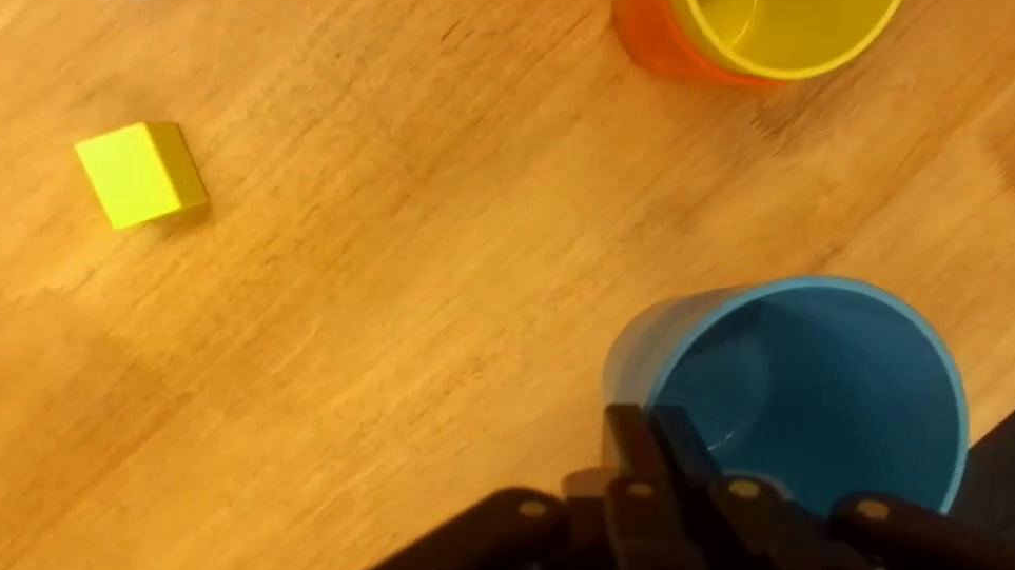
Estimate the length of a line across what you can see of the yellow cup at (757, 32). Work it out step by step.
True size ~ 6.0 cm
Edges: (686, 32), (879, 32)
Size in pixels = 879 - 686 = 193 px
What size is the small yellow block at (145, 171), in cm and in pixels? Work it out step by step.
True size ~ 3.9 cm
Edges: (95, 188), (190, 157)
Size in pixels = sqrt((190 - 95)**2 + (188 - 157)**2) = 100 px
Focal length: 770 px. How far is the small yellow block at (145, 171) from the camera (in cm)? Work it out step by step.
Distance from the camera = focal length * true size / size in pixels = 770 * 3.9 / 100 = 30.0 cm
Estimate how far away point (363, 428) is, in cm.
37.0
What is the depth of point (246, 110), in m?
0.325
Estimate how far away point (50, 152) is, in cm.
31.8
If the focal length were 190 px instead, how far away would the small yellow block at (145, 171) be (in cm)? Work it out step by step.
Distance from the camera = focal length * true size / size in pixels = 190 * 3.9 / 100 = 7.4 cm
